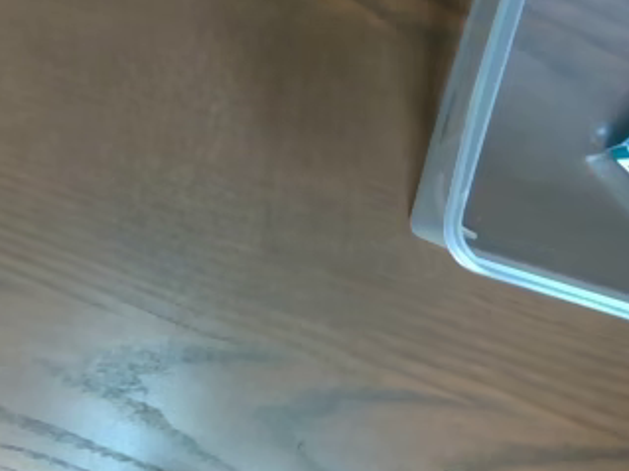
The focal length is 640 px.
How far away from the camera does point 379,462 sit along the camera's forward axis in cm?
34.9

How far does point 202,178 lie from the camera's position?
0.333 meters

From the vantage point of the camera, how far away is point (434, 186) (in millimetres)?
335

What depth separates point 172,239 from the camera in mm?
332

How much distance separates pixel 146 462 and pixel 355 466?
114 millimetres

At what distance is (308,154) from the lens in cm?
34.1

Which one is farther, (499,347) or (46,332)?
(499,347)

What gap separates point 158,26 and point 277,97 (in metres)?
0.070

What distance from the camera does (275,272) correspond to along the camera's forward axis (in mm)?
340

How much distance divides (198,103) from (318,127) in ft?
0.209

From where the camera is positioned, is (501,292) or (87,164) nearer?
(87,164)

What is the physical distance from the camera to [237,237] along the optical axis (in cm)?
33.7

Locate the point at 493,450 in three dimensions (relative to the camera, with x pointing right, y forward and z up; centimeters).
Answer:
(9.8, 35.8, -11.9)

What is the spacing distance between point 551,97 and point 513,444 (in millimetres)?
188

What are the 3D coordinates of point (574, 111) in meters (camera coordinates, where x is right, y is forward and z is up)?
(0.135, 0.359, 0.065)

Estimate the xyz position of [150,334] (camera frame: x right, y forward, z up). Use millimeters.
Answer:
(-87, 331, -52)

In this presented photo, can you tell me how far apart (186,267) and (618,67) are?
250 mm

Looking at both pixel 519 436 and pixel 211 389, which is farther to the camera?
pixel 519 436

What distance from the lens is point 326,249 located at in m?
0.343

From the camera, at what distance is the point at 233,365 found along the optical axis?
33.7cm

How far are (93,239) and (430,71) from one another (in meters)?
0.196
